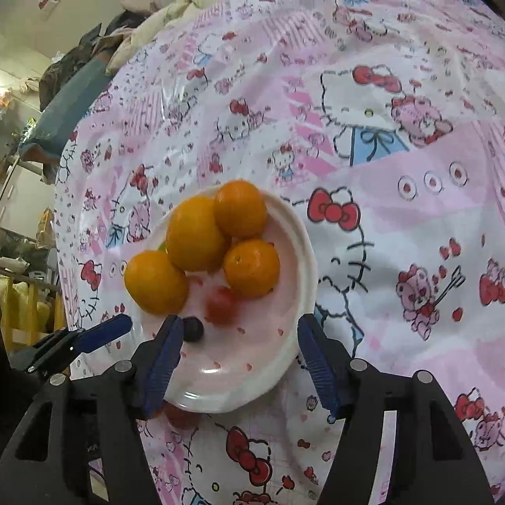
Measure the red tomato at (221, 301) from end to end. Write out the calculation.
Physical span ≈ 3.4 cm
Edges: (221, 325), (222, 286)
Span in pixels = √((222 − 221)² + (325 − 286)²) = 39 px
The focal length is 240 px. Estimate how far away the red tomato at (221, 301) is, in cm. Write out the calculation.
Distance from the camera = focal length × physical span ÷ span in pixels = 240 × 3.4 ÷ 39 = 20.9 cm
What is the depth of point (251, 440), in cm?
15.0
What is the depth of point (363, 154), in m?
0.158
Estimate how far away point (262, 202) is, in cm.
17.1
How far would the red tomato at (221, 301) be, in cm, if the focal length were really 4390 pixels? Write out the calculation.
Distance from the camera = focal length × physical span ÷ span in pixels = 4390 × 3.4 ÷ 39 = 382.7 cm
